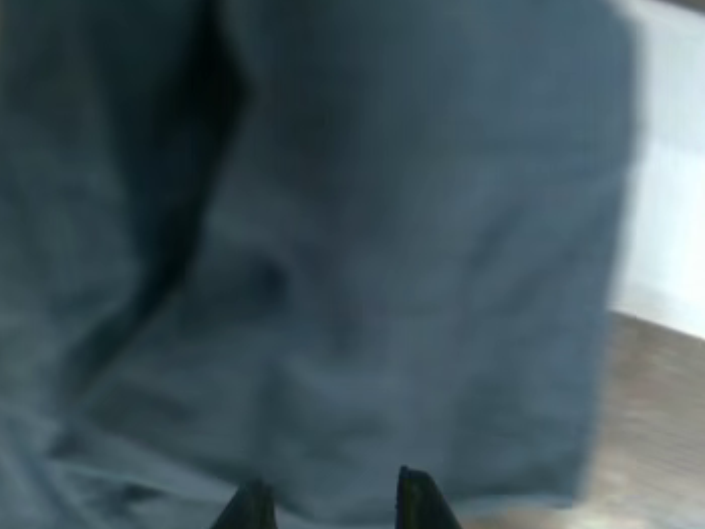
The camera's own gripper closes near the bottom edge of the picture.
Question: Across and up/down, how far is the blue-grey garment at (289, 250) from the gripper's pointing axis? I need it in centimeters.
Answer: 0.4 cm left; 2.0 cm up

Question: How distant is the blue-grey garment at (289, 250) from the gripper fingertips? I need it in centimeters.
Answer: 5.5 cm

